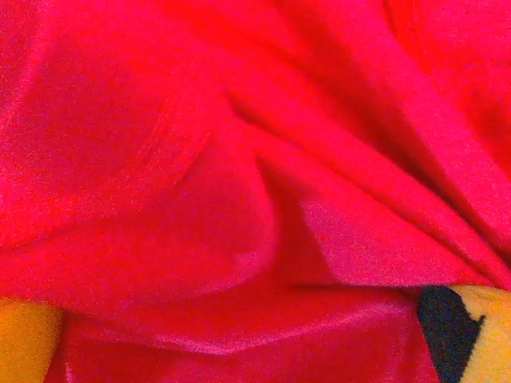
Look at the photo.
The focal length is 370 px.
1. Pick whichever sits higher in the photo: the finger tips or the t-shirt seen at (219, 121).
the t-shirt seen at (219, 121)
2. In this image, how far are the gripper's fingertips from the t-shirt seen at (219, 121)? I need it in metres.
0.044 metres
